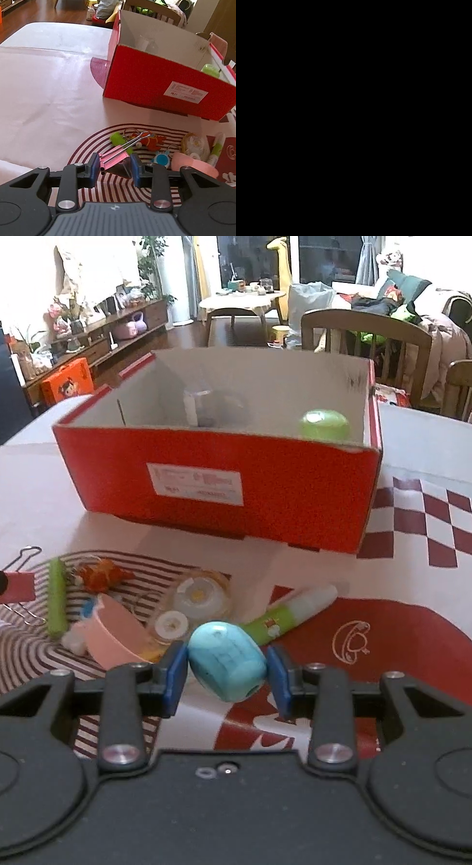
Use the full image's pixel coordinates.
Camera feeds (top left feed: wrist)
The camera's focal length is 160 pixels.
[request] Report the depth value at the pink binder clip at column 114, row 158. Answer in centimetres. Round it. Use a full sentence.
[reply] The z-distance from the camera to the pink binder clip at column 114, row 158 is 15cm.
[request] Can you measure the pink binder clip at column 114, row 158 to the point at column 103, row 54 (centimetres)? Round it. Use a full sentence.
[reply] Measured in 3D, the distance from the pink binder clip at column 114, row 158 to the point at column 103, row 54 is 30cm.
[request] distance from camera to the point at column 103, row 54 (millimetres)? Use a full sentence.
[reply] The camera is separated from the point at column 103, row 54 by 378mm.
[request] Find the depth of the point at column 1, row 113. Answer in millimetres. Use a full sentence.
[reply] The z-distance from the camera to the point at column 1, row 113 is 215mm.
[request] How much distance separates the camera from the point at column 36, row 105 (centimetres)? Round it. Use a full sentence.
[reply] The point at column 36, row 105 is at a depth of 24cm.
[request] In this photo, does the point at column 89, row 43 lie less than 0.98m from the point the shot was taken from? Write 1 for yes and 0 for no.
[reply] 1
